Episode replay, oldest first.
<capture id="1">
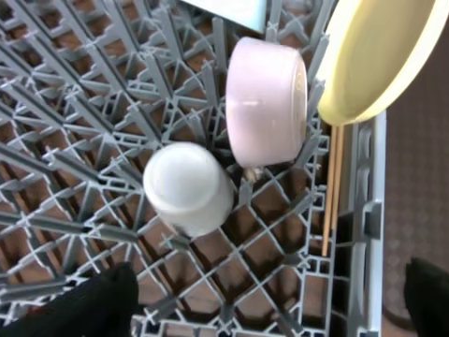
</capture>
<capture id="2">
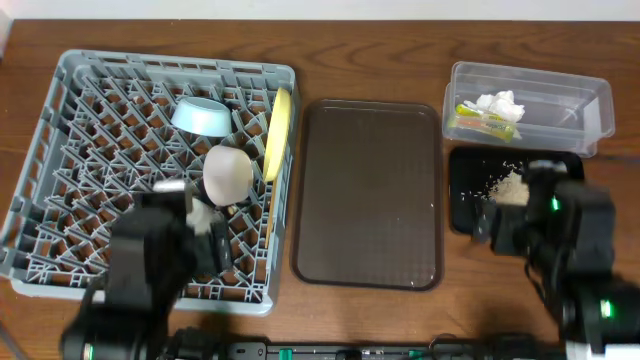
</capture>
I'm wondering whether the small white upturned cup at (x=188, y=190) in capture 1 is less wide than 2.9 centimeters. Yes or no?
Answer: no
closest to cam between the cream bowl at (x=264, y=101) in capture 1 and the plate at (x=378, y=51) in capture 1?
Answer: The nearer one is the cream bowl.
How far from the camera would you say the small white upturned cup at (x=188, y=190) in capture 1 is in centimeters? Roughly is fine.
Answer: That's 22 centimeters.
